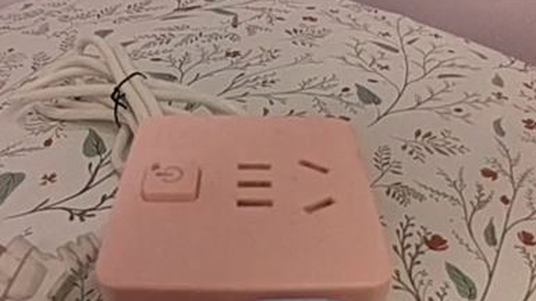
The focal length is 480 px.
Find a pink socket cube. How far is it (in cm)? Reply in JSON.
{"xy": [237, 212], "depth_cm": 9.8}
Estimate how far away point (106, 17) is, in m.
0.441
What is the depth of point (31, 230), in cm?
20.7
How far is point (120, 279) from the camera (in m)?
0.083
